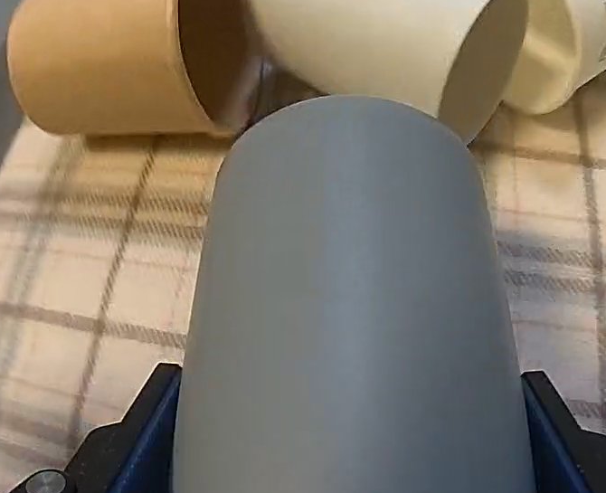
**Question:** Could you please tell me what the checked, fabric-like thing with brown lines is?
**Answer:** A plaid cloth

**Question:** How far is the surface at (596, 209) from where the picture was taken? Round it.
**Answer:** Roughly 8 inches.

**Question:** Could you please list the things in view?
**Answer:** There are several cups, a plaid cloth and parts of a dark gripper.

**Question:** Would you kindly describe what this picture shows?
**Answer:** A grey cup sits between the dark jaws of a gripper over a plaid cloth, with an orange-tan cup and cream-coloured cups lying on their sides beyond it.

